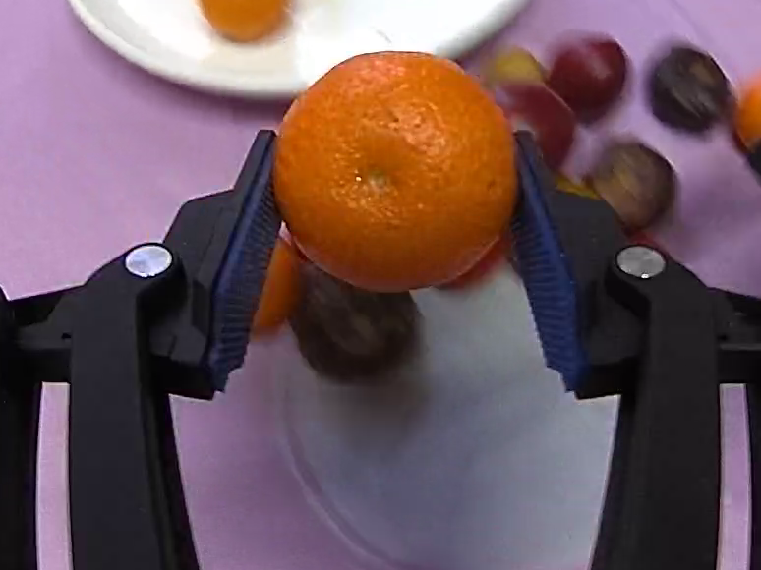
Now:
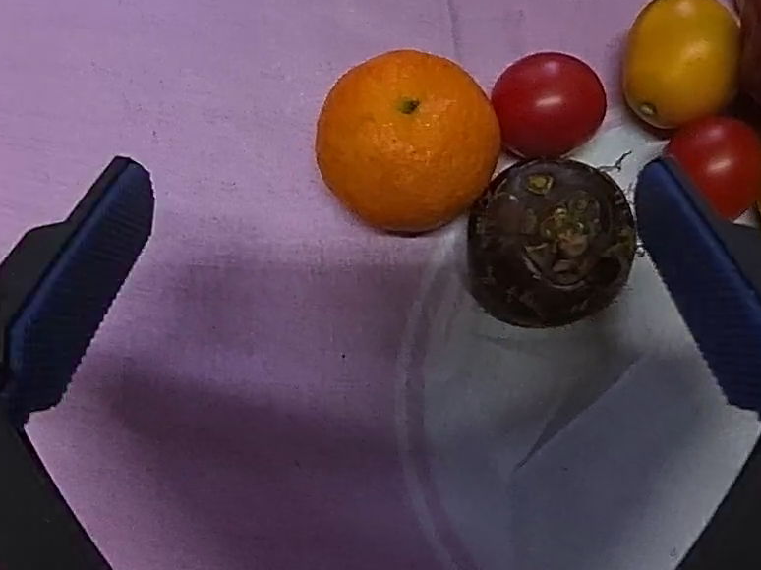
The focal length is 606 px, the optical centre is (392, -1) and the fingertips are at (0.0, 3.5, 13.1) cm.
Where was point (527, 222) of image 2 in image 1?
[329, 318]
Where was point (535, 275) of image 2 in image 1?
[347, 349]
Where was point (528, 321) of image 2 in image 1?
[353, 379]
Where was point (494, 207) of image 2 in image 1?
[310, 311]
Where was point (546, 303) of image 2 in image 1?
[361, 365]
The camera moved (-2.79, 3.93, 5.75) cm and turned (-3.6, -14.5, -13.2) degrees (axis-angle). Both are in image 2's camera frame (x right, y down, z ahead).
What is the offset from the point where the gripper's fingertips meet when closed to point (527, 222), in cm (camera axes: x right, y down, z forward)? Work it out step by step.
In image 1: (329, 318)
Lens distortion: too large to triangulate
Estimated depth ≈ 12.8 cm
Right of the camera ≈ 3.1 cm
Down from the camera ≈ 5.0 cm
Offset = (right, down, depth) - fingertips = (3.1, 5.0, 12.8) - (0.0, 3.5, 13.1) = (3.1, 1.5, -0.3) cm
Between the fingers? maybe
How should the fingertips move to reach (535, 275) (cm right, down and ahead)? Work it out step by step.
In image 1: (347, 349)
Lens distortion: too large to triangulate
Estimated depth ≈ 12.1 cm
Right of the camera ≈ 3.2 cm
Down from the camera ≈ 6.1 cm
Offset = (right, down, depth) - fingertips = (3.2, 6.1, 12.1) - (0.0, 3.5, 13.1) = (3.2, 2.6, -1.0) cm
Between the fingers? no
